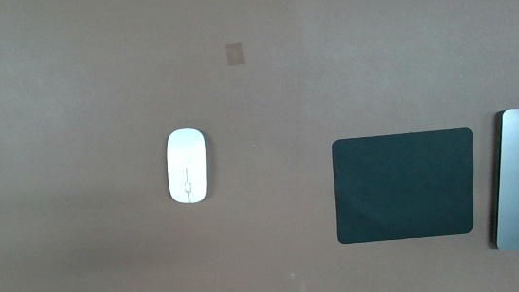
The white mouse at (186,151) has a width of 5.8 cm.
